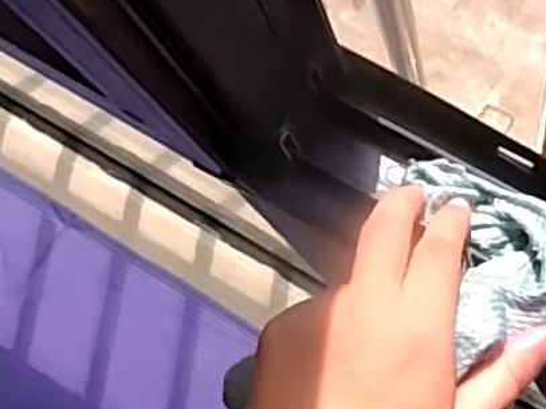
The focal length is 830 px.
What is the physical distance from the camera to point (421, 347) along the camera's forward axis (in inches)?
10.94

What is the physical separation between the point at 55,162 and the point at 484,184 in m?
0.901

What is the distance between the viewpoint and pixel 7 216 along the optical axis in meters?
1.153

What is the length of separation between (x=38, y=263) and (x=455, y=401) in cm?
89.4

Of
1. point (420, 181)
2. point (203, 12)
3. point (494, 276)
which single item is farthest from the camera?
point (420, 181)

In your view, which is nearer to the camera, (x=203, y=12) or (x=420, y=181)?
(x=203, y=12)

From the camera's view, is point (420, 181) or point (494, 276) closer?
point (494, 276)

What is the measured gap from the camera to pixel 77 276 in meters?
1.099

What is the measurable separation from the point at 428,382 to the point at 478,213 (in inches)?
3.79

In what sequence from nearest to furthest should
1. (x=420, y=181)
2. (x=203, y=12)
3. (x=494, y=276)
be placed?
1. (x=203, y=12)
2. (x=494, y=276)
3. (x=420, y=181)

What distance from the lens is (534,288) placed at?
304 mm

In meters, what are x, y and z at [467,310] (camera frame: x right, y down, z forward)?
(0.072, 0.040, 0.300)

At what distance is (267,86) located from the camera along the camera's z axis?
1.083ft

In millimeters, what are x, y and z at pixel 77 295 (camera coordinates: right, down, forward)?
(-223, 108, 1093)

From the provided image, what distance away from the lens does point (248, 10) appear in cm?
28.5

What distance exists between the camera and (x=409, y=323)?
0.923 feet

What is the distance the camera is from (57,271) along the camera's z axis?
1109mm

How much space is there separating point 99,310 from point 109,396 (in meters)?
0.103

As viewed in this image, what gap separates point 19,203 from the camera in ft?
3.783

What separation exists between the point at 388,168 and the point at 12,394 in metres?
0.804

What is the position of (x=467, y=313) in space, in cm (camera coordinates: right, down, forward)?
(7.2, 4.0, 29.9)

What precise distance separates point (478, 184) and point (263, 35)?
113 millimetres
